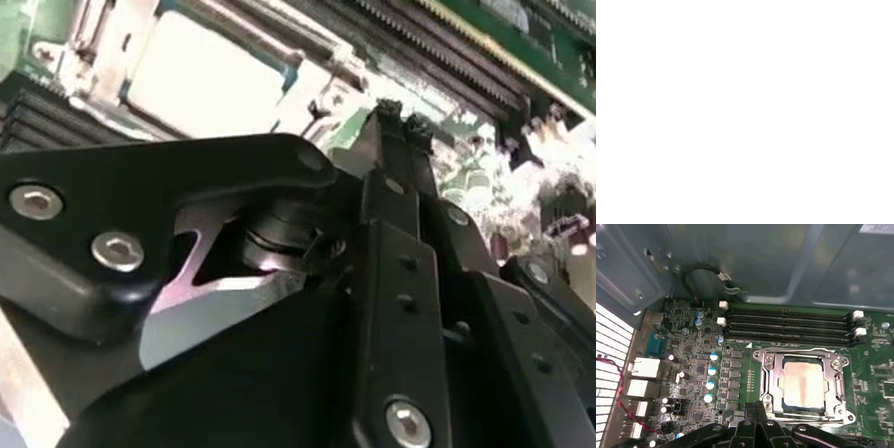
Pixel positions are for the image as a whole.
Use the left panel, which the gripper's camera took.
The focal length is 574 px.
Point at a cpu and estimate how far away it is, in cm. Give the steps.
Position in the image: (212, 71)
Endpoints: (144, 55), (273, 119)
Apparent size = √((273 − 144)² + (119 − 55)²) = 144 px
Actual size ≈ 4.2 cm
Depth = focal length × actual size / apparent size = 574 × 4.2 / 144 = 16.7 cm
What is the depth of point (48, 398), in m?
0.064
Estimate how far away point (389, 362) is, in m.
0.070
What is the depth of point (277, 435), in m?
0.062
